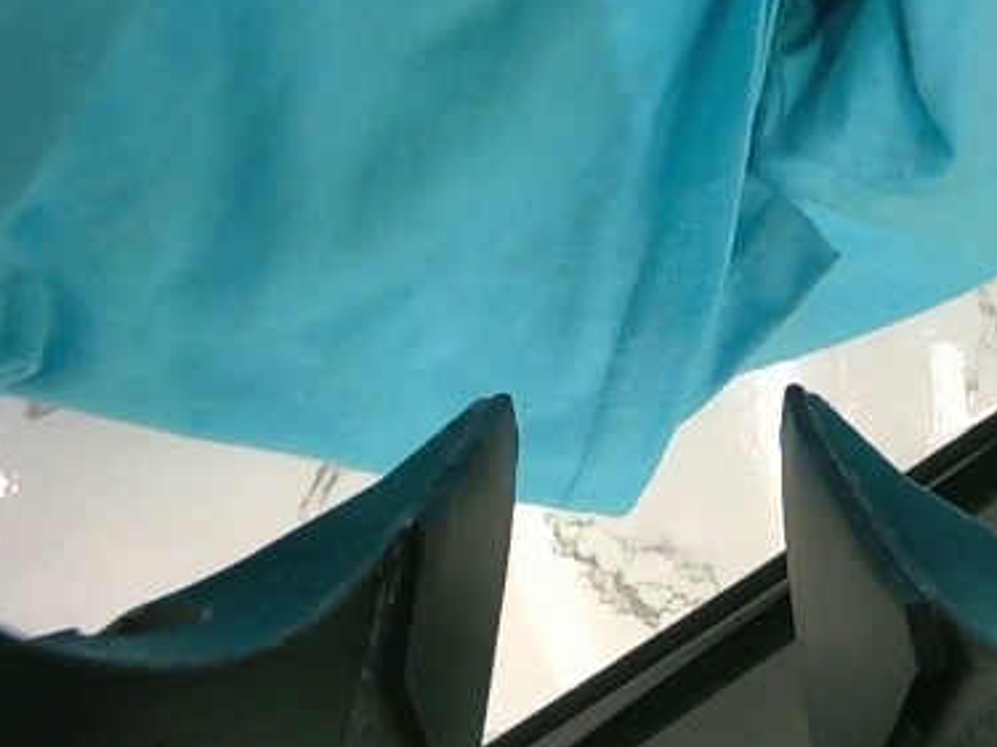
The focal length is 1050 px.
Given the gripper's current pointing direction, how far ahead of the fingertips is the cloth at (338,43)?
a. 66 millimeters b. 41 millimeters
a
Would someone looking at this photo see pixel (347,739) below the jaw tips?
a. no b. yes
b
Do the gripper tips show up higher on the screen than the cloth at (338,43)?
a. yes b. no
b
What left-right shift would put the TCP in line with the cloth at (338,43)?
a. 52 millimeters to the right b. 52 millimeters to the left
b
